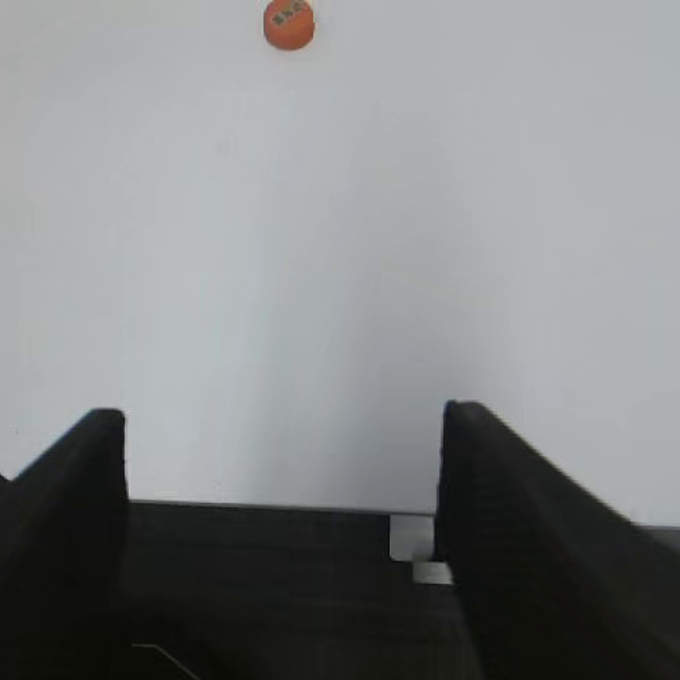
Measured along the approach axis, the fingertips are short of the orange cap by 31.7 cm.
Judging by the wrist camera, the tool tip reaches alignment with the orange cap by moving up.
